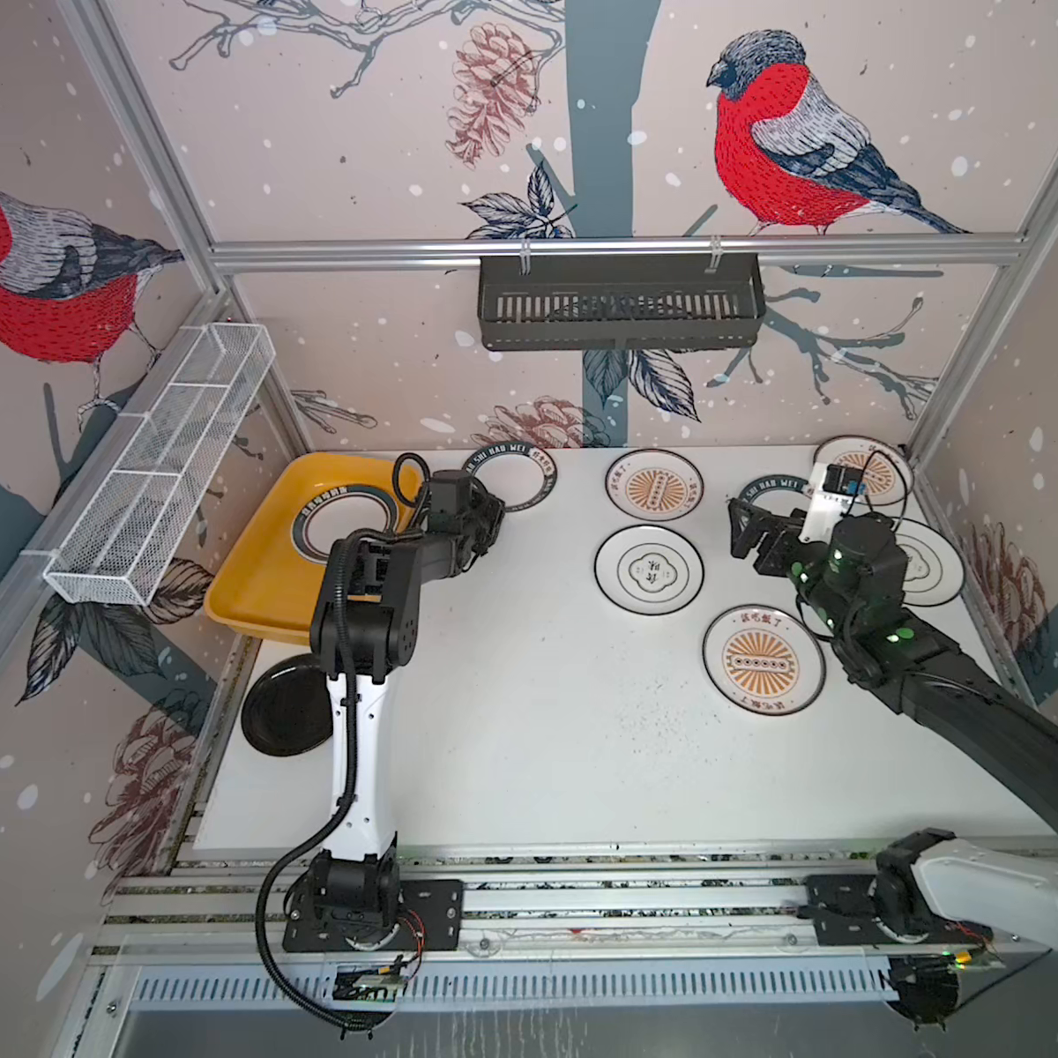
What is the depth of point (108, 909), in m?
0.76
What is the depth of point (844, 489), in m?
0.68
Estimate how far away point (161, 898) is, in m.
0.77
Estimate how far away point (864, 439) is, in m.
1.24
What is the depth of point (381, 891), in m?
0.66
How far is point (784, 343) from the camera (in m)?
1.09
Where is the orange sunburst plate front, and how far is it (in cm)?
(763, 659), 95.1 cm
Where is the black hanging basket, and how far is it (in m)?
(576, 308), 1.074 m
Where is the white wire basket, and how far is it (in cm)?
(132, 517), 73.5 cm
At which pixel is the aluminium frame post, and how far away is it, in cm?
(245, 309), 101.2 cm
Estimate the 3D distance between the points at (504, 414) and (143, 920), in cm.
88.6
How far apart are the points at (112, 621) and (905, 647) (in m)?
0.89
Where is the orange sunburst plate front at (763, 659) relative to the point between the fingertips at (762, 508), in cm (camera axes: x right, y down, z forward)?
4.4, 22.3, 14.4
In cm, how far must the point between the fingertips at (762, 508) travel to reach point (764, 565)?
11.1
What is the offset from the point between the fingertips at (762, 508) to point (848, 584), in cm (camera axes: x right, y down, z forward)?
2.8, 7.3, -19.3
